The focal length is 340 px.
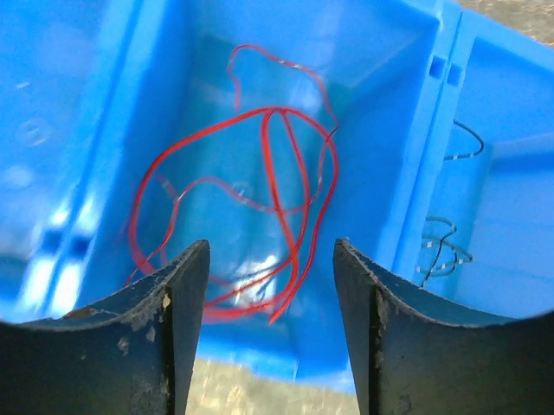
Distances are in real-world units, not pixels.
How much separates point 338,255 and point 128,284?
0.162m

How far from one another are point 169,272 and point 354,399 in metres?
0.258

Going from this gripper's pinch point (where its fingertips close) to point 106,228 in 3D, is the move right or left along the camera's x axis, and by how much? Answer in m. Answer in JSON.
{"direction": "left", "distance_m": 0.076}

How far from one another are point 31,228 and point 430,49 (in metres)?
0.279

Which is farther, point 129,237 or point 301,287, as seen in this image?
point 301,287

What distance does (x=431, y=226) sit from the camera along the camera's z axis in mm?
298

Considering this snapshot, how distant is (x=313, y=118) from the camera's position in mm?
275

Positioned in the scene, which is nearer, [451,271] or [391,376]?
[391,376]

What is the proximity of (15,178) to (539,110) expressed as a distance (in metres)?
0.368

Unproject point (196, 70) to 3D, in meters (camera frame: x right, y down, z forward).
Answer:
(-0.060, -0.104, 0.254)

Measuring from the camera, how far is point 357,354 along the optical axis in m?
0.112

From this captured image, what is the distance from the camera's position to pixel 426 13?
0.571 feet

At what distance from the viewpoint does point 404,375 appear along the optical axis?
7.2 cm

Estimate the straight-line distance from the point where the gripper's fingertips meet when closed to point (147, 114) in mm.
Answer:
94

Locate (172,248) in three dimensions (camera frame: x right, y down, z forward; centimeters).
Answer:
(-7.8, 3.1, 25.6)

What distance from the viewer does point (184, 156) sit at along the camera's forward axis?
256 millimetres

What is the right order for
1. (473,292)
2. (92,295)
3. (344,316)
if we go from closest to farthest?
(344,316)
(92,295)
(473,292)

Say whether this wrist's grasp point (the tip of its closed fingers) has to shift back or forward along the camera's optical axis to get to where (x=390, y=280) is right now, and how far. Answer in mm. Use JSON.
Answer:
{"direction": "back", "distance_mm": 52}

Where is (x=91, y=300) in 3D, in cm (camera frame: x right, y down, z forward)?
(-8.9, 4.5, 16.3)

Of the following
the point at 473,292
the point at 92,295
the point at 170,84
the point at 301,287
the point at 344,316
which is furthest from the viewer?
the point at 473,292

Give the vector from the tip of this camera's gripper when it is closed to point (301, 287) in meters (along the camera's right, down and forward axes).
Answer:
(0.022, 0.043, 0.111)

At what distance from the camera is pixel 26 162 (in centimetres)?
23.5

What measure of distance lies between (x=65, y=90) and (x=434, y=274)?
332 mm

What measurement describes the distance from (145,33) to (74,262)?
10.4cm

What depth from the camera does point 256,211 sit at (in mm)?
268

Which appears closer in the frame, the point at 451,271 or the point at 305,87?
the point at 305,87

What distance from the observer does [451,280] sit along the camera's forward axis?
0.304 m
